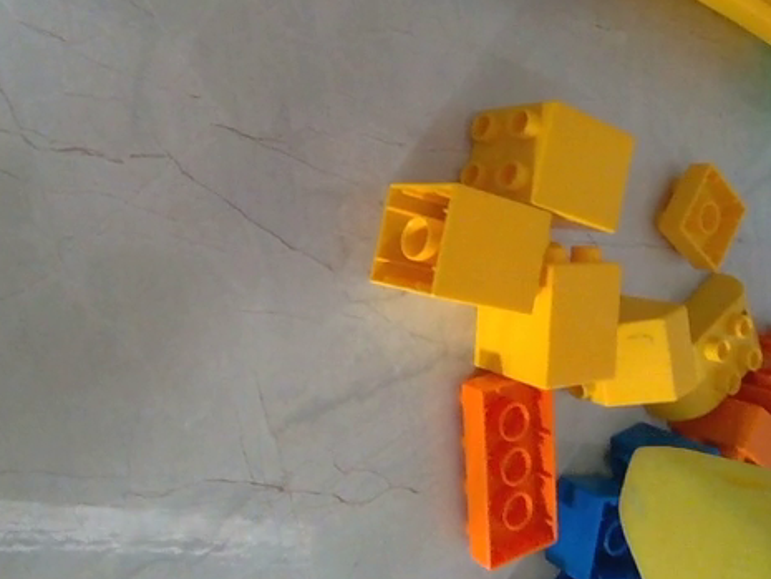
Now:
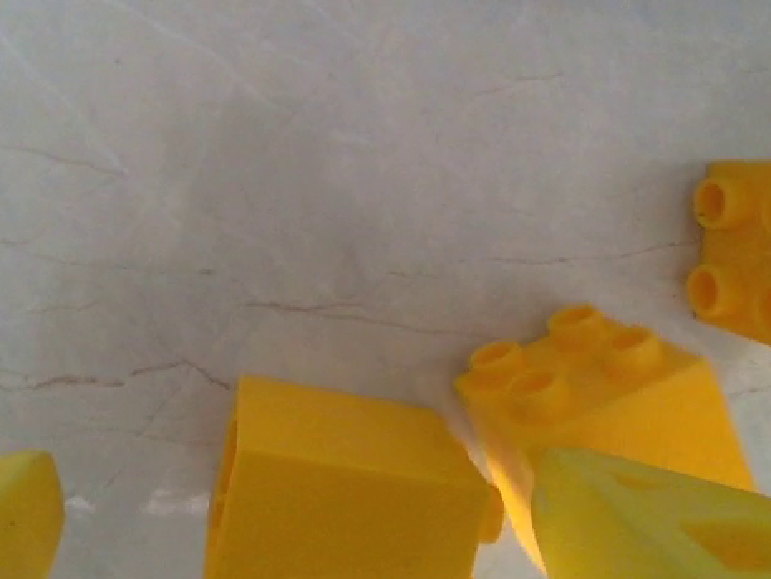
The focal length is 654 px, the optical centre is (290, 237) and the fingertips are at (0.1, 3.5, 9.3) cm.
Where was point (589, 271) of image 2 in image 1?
[412, 154]
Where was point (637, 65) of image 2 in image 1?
[449, 41]
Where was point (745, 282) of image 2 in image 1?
[493, 166]
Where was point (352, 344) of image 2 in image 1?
[276, 168]
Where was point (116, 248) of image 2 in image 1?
[137, 64]
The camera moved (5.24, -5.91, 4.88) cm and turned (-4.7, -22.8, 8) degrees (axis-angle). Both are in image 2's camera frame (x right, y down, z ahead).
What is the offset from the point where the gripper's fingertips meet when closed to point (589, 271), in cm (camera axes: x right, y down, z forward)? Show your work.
In image 1: (412, 154)
Lens distortion: small
Without the rotation = (412, 154) rotated by (4.7, 22.8, -8) degrees = (704, 39)
Parallax in y = 39 - 271 = -232 px
Pixels from centre = 39 - 237 = -198 px
Depth = (focal length × move down - pixels from centre × move ahead) / parallax = (654 × (-5.91) - (-198) × 4.88) / (-232) = (-3865.14 - (-966.24)) / (-232) = -2898.9 / (-232) = 12.5 cm
Right of the camera = (x - centre x) × depth / focal length = (589 - 290) × 12.5 / 654 = 5.7 cm
Down from the camera = (y - centre y) × depth / focal length = (271 - 237) × 12.5 / 654 = 0.6 cm
From the fingertips = (right, down, depth) - fingertips = (5.7, 0.6, 12.5) - (0.1, 3.5, 9.3) = (5.6, -2.9, 3.2) cm
If I closed now, would that point be between the fingertips? no
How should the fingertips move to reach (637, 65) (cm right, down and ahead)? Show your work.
In image 1: (449, 41)
Lens distortion: small
Without the rotation = (449, 41) rotated by (4.7, 22.8, -8) degrees = (741, -112)
Parallax in y = -112 - 65 = -177 px
Pixels from centre = -112 - 237 = -349 px
Depth = (focal length × move down - pixels from centre × move ahead) / parallax = (654 × (-5.91) - (-349) × 4.88) / (-177) = (-3865.14 - (-1703.12)) / (-177) = -2162.02 / (-177) = 12.2 cm
Right of the camera = (x - centre x) × depth / focal length = (637 - 290) × 12.2 / 654 = 6.5 cm
Down from the camera = (y - centre y) × depth / focal length = (65 - 237) × 12.2 / 654 = -3.2 cm
From the fingertips = (right, down, depth) - fingertips = (6.5, -3.2, 12.2) - (0.1, 3.5, 9.3) = (6.4, -6.7, 2.9) cm
If I closed now, would that point be between the fingertips? no
